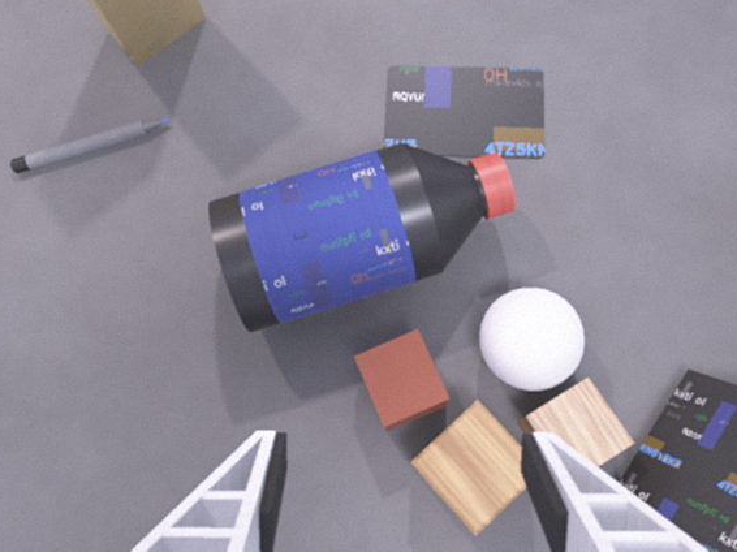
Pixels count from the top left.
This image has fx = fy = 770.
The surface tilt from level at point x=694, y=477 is 47 deg.
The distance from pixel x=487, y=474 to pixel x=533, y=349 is 5.7 cm.
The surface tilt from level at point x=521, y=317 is 23 deg.
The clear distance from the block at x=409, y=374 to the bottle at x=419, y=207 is 2.3 cm.
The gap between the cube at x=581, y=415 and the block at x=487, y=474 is 0.8 cm.
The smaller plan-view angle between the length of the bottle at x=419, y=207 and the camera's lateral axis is 17 deg.
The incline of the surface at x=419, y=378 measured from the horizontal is 0 deg.
